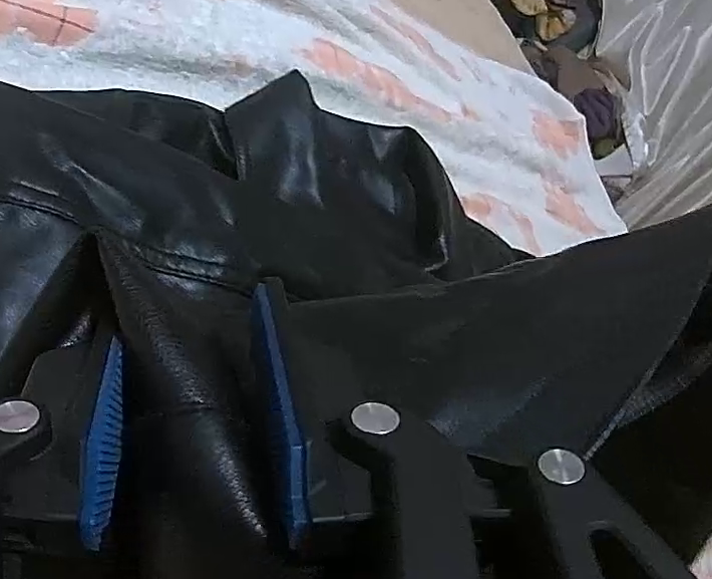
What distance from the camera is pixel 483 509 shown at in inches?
3.08

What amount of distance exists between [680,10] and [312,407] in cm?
214.5

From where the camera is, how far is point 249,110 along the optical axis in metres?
0.32

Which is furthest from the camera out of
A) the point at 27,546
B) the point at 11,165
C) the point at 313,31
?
the point at 313,31

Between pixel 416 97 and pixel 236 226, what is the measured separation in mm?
320

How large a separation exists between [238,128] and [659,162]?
5.915 feet

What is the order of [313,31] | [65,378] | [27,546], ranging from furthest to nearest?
[313,31] → [65,378] → [27,546]

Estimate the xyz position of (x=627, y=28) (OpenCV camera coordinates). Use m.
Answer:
(0.946, -0.774, 1.777)

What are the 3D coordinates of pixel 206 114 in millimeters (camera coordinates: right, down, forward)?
(-75, -89, 298)

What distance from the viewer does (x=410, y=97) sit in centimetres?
50.0

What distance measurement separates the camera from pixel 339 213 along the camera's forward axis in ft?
1.10

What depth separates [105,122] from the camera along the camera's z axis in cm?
22.8

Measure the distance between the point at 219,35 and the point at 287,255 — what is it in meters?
0.19

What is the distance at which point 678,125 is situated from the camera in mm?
1737

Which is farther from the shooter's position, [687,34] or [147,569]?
[687,34]

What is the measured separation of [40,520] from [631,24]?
2.14 metres

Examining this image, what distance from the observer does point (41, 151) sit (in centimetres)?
19.4

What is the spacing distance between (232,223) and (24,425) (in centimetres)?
17.5

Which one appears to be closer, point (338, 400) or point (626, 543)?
point (626, 543)

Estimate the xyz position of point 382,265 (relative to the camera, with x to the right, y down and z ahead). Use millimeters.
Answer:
(14, -12, 315)

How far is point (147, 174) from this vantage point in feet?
0.72

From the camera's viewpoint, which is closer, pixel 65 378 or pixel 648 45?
pixel 65 378

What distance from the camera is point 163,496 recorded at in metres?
0.09
